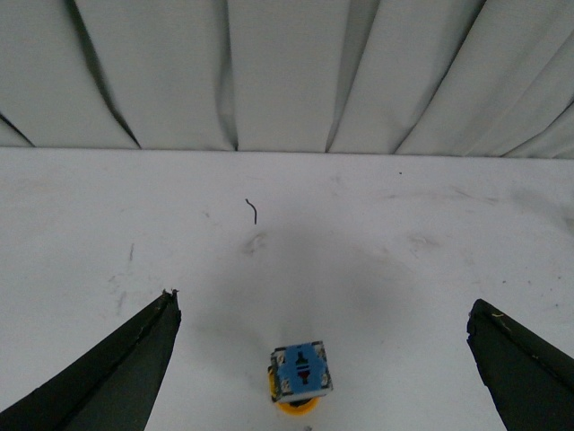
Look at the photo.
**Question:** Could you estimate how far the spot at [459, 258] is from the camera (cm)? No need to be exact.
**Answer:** 36 cm.

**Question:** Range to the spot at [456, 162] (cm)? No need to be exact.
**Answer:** 45 cm.

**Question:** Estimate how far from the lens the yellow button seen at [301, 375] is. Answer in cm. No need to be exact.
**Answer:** 22 cm.

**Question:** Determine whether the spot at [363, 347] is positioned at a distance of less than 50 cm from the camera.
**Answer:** Yes.

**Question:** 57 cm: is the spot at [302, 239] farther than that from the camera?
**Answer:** No.

